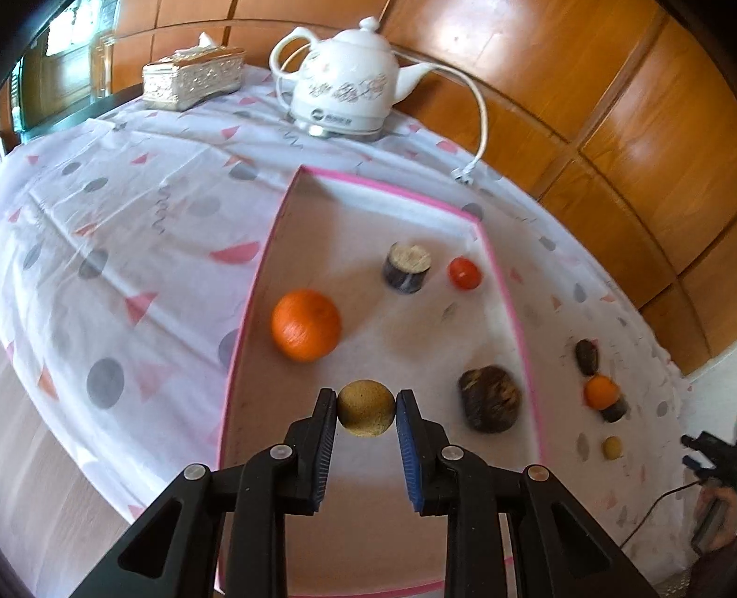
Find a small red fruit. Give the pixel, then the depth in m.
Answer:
(465,273), 0.232 m

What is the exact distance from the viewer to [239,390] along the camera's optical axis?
0.132 meters

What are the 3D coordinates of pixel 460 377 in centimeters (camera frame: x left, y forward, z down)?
(-6.2, 18.1, 5.2)

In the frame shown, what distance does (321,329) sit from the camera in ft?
0.466

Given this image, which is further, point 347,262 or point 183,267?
point 347,262

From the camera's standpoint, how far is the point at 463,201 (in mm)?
320

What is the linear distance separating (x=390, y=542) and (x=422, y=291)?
18.0cm

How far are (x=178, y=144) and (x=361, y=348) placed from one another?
1.059 ft

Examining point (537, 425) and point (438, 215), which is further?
point (438, 215)

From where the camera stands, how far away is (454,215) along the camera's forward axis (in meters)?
0.277

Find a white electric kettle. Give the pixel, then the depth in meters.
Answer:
(344, 80), 0.293 meters

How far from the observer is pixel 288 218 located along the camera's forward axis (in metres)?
0.220

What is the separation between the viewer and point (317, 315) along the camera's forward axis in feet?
0.468

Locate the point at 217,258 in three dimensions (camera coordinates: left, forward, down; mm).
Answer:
(109, 186, -31)

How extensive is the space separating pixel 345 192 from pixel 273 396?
192mm

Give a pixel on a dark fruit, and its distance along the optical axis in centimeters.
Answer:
[586, 356], 26.0 centimeters

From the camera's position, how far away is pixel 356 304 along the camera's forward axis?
7.81 inches

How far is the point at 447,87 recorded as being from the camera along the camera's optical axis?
377 millimetres

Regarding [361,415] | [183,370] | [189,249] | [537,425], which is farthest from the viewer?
[189,249]

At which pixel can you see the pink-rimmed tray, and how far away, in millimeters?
[255,294], 152 millimeters

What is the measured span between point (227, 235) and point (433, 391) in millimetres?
190

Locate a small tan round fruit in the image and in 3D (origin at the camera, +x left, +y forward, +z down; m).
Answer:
(365, 407), at (0.001, 0.104, 0.041)

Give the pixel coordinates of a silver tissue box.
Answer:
(193, 78)
